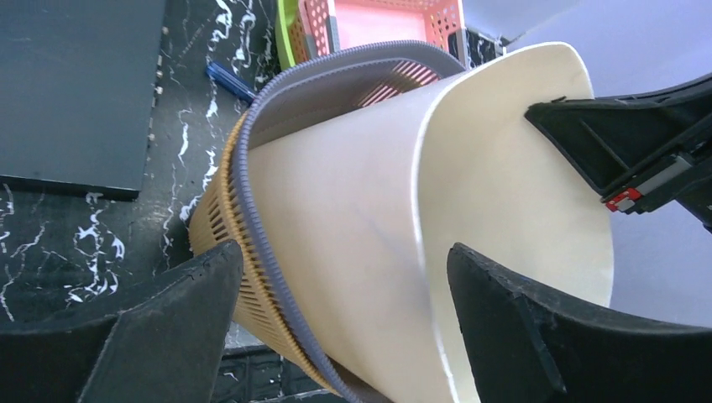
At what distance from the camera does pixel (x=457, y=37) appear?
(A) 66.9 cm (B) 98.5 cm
A

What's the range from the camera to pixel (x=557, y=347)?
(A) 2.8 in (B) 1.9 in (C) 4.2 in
A

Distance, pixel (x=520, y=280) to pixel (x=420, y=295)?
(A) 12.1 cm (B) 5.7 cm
B

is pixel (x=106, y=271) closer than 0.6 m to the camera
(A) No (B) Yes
B

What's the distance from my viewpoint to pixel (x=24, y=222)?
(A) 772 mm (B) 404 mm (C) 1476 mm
B

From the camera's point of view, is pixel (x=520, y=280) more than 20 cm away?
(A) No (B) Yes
A

